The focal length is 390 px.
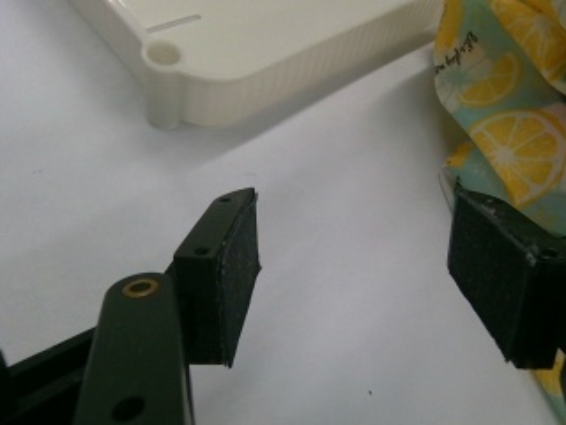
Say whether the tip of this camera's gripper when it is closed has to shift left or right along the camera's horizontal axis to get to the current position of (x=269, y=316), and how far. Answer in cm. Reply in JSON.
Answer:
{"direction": "left", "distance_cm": 2.5}

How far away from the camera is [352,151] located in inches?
8.26

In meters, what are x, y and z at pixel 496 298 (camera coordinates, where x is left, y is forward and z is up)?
(-0.046, 0.079, -0.019)

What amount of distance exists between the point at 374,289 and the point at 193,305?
0.12 meters

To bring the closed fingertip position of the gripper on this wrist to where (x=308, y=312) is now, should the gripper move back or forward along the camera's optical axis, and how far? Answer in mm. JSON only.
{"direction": "forward", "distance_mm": 52}

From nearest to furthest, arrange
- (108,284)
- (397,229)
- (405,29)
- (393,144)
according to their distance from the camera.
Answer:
(108,284), (397,229), (393,144), (405,29)

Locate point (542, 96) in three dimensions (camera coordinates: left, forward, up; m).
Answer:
(-0.119, 0.166, 0.053)

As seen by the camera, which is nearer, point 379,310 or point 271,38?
point 379,310

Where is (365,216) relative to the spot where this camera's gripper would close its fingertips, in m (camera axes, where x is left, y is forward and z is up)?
(-0.022, 0.082, 0.000)

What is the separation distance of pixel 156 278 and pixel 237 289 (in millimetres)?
18

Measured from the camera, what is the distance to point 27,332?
0.14 metres

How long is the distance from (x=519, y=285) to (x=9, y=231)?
166mm

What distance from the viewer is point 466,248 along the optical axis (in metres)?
0.09

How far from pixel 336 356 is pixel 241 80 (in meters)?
0.12

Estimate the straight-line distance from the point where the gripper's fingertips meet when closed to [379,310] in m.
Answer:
0.08

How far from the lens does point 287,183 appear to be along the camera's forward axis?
0.19 metres

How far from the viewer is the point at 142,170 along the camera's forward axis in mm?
173

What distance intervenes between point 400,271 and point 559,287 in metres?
0.12

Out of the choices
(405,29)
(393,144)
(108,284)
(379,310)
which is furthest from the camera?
(405,29)

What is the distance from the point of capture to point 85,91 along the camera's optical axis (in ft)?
0.61

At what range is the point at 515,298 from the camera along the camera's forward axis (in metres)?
0.07

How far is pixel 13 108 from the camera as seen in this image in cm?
17.2

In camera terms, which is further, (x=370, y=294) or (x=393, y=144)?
(x=393, y=144)

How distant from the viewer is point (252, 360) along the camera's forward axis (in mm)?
148

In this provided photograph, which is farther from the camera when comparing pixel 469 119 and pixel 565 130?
pixel 469 119

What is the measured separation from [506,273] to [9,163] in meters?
0.18

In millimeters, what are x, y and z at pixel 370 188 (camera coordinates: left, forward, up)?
(-47, 201, 13)
